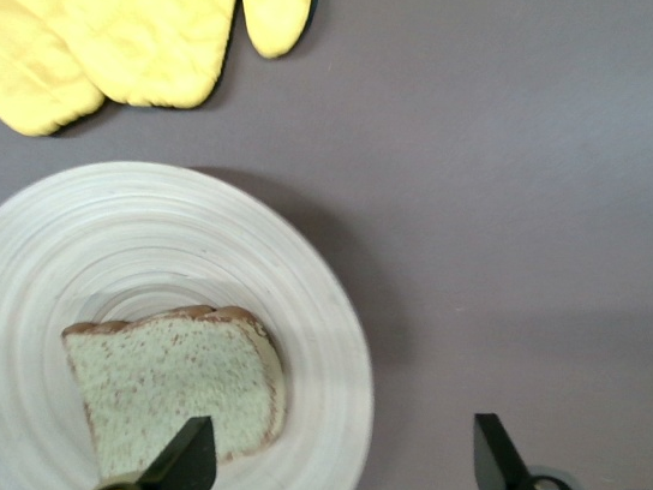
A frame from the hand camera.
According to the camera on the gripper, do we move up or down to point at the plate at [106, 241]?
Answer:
up
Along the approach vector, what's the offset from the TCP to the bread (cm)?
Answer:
about 14 cm
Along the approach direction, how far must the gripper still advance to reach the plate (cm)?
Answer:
about 14 cm
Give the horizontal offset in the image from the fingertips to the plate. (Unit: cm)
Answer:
16 cm to the left
